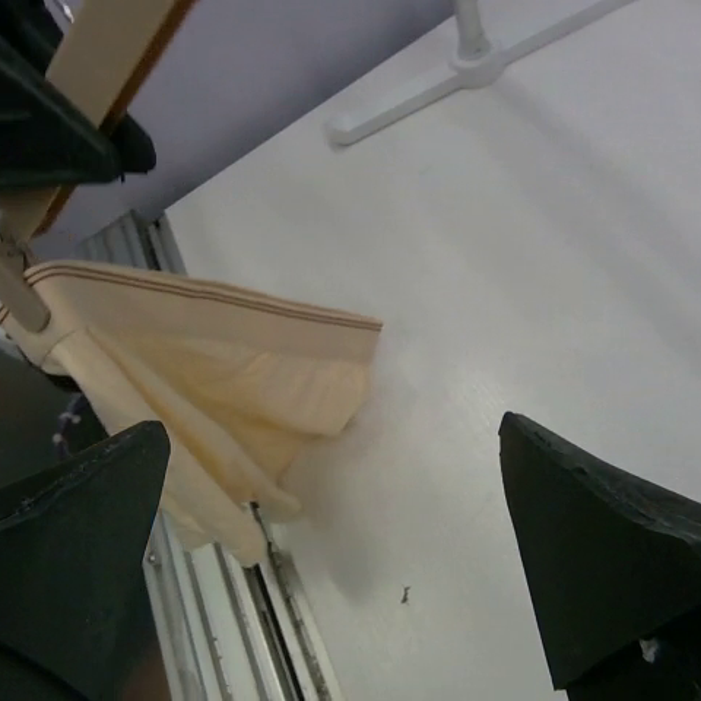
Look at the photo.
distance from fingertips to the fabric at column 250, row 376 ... 8.8 inches
